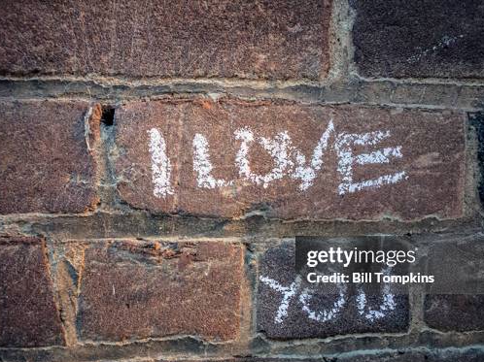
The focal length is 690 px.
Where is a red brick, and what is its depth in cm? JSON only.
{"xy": [305, 132], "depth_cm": 41.2}
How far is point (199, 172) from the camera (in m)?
0.409
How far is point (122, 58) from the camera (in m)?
0.408
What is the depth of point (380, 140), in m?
0.416
